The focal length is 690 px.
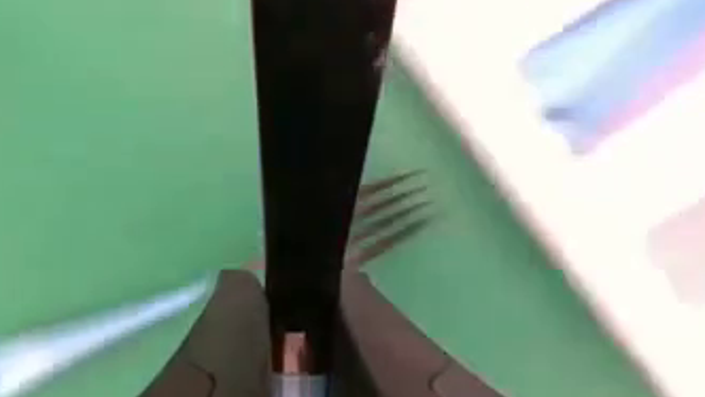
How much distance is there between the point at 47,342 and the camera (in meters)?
0.232

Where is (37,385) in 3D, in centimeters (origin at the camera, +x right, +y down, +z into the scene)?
(-11.4, 6.8, 23.5)

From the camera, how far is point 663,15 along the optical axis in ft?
0.725

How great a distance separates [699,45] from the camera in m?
0.221

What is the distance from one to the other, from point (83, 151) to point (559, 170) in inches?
6.18

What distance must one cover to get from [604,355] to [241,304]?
0.182 meters

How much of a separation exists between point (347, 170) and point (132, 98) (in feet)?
0.589

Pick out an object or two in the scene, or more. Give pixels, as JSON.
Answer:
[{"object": "knife", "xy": [317, 71]}]

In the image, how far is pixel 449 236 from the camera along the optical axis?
9.33 inches

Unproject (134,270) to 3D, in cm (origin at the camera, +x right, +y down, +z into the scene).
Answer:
(-7.7, 2.6, 23.4)

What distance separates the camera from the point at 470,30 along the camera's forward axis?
22.2cm

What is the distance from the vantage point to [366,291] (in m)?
0.098

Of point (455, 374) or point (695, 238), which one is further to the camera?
point (695, 238)

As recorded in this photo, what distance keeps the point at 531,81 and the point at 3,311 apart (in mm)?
197

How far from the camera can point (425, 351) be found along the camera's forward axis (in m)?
0.081

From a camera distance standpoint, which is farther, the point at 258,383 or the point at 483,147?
the point at 483,147

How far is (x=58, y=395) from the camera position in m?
0.235
